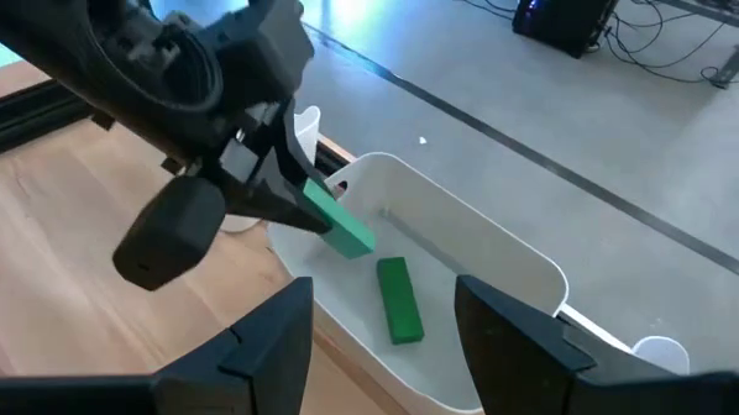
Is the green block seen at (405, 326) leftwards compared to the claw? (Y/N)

N

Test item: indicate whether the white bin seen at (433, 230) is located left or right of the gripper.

Right

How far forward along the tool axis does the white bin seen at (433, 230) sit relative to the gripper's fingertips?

About 9.8 inches

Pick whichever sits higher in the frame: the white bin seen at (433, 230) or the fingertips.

The white bin seen at (433, 230)

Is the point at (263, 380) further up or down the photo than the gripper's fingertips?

Down

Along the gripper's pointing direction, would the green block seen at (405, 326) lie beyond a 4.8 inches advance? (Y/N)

Y

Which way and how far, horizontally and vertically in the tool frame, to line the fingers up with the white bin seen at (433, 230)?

2.5 inches right / 3.2 inches down

